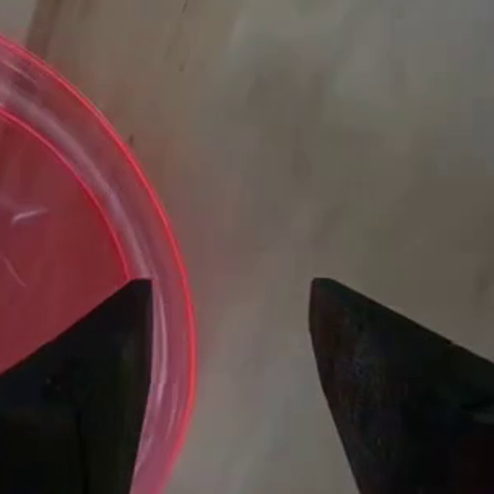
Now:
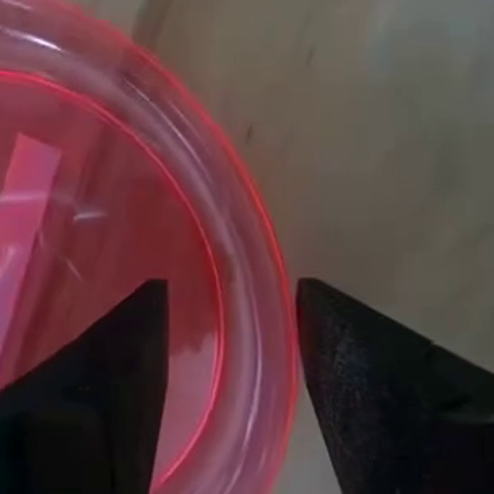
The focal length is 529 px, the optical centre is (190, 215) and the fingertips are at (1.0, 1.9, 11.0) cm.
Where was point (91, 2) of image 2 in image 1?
out of view
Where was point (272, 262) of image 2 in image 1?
[170, 254]
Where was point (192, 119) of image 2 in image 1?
[89, 124]
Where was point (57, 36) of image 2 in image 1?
out of view
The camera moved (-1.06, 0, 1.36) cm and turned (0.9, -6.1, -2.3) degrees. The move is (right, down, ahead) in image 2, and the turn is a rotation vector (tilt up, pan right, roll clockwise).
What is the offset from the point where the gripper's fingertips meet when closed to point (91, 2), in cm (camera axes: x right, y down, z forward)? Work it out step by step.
Same point in image 1: out of view, so can't triangulate
Depth ≈ 10.4 cm
Right of the camera = (x - centre x) * depth / focal length = (91 - 190) * 10.4 / 529 = -1.9 cm
Down from the camera = (y - centre y) * depth / focal length = (2 - 215) * 10.4 / 529 = -4.2 cm
Offset = (right, down, depth) - fingertips = (-1.9, -4.2, 10.4) - (1.0, 1.9, 11.0) = (-2.9, -6.1, -0.6) cm
Would closing now pinch that exact spot? no
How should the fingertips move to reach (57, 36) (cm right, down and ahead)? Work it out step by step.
Same point in image 1: out of view, so can't triangulate
Depth ≈ 10.5 cm
Right of the camera = (x - centre x) * depth / focal length = (57 - 190) * 10.5 / 529 = -2.6 cm
Down from the camera = (y - centre y) * depth / focal length = (36 - 215) * 10.5 / 529 = -3.6 cm
Offset = (right, down, depth) - fingertips = (-2.6, -3.6, 10.5) - (1.0, 1.9, 11.0) = (-3.6, -5.5, -0.5) cm
Would closing now pinch that exact spot? no
